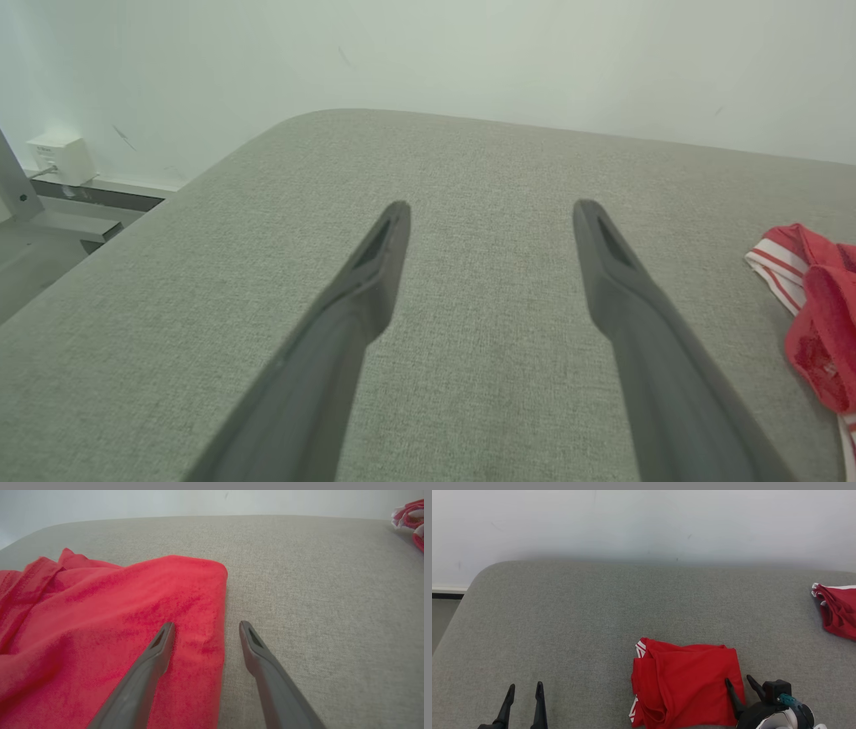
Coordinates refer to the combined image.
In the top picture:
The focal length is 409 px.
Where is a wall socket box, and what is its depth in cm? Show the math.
Position in the image: (61, 159)
Endpoints: (41, 169), (86, 148)
Apparent size = √((86 − 41)² + (169 − 148)²) = 50 px
True size ≈ 9.2 cm
Distance from the camera = focal length × true size / apparent size = 409 × 9.2 / 50 = 75.3 cm
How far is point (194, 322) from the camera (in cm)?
22.3
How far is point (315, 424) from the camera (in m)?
0.060
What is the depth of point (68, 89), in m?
0.706
